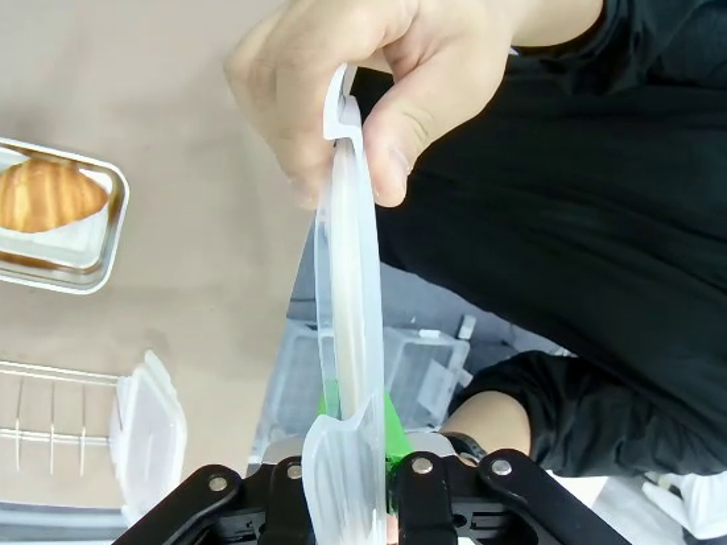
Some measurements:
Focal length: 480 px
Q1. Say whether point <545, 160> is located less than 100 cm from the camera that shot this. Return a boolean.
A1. true

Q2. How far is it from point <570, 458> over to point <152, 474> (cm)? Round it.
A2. 42 cm

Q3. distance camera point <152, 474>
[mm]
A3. 429 mm

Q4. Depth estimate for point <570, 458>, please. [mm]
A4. 413 mm

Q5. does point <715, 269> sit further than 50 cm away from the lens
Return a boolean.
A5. false

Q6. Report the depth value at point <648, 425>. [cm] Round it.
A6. 39 cm

